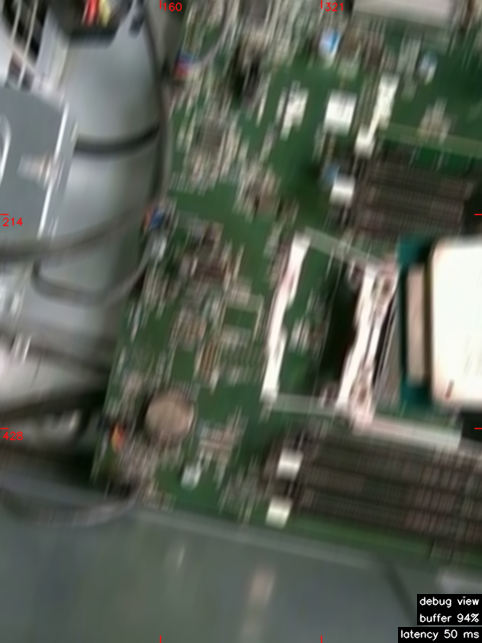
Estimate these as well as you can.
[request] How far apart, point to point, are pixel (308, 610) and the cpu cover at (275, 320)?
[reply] The 3D distance between pixel (308, 610) and the cpu cover at (275, 320) comes to 4.6 inches.
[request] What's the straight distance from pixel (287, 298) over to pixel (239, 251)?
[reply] Pixel (239, 251) lies at a distance from pixel (287, 298) of about 1.2 inches.
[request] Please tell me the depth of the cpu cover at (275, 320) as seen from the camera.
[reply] Looking through the camera, the cpu cover at (275, 320) is about 10.2 inches away.
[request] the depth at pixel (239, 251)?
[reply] Along the camera's viewing axis, pixel (239, 251) is 10.4 inches out.
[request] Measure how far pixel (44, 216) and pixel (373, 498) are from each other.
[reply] The estimated distance from pixel (373, 498) to pixel (44, 216) is 6.9 inches.
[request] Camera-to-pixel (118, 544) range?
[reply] Pixel (118, 544) has a depth from the camera of 8.5 inches.
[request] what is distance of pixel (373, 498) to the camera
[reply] The scene depth at pixel (373, 498) is 10.1 inches.
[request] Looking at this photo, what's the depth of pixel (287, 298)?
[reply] In this image, the depth of pixel (287, 298) is roughly 10.2 inches.
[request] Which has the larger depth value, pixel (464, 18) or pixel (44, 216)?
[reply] Between pixel (464, 18) and pixel (44, 216), the more distant from the lens is pixel (464, 18).
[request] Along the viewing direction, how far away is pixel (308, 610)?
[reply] The camera is separated from pixel (308, 610) by 7.6 inches.
